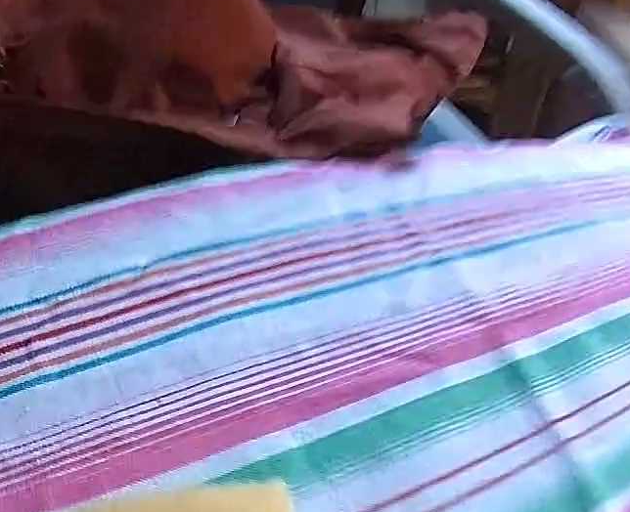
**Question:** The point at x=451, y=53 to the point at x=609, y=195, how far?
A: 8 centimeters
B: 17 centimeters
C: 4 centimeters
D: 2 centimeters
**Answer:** B

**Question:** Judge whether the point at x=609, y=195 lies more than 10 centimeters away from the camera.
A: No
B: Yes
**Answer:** B

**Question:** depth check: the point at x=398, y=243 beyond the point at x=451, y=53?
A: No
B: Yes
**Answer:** A

